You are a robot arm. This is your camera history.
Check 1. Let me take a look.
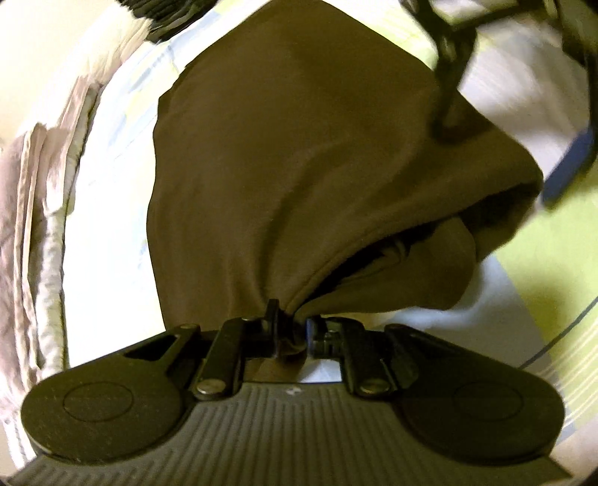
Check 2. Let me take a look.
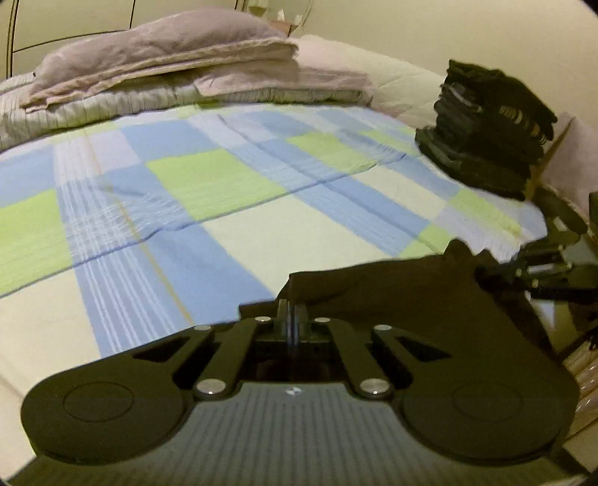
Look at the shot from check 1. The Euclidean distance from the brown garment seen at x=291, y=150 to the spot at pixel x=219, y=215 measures 85 mm.
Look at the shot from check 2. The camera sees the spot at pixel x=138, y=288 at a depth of 199 mm.
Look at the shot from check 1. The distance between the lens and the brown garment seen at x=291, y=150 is 226 mm.
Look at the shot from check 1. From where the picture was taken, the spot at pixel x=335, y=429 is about 52 mm away.
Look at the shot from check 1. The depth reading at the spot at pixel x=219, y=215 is 240 mm.
